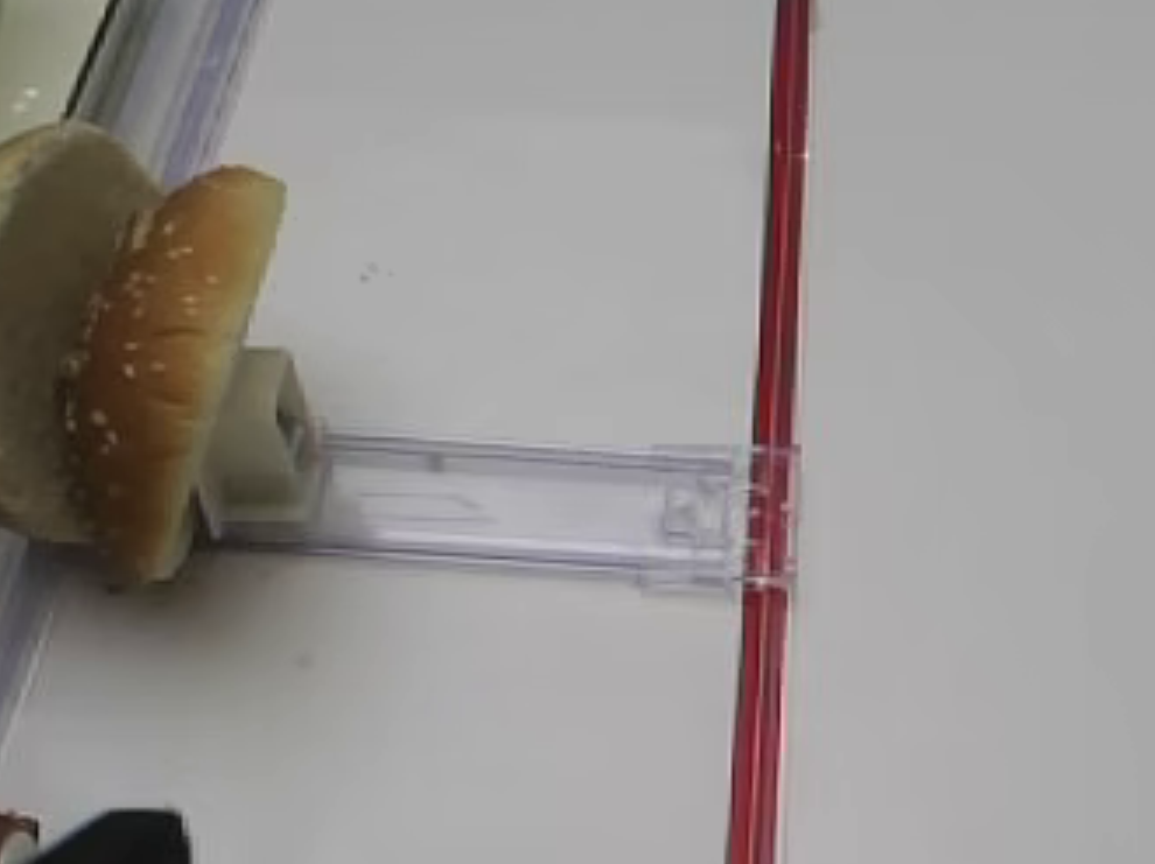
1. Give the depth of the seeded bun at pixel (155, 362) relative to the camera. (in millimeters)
roughly 327 millimeters
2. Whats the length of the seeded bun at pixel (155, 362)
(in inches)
roughly 3.2 inches
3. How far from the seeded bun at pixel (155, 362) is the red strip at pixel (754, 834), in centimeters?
roughly 15.4 centimeters
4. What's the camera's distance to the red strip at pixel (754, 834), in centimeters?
roughly 36.3 centimeters
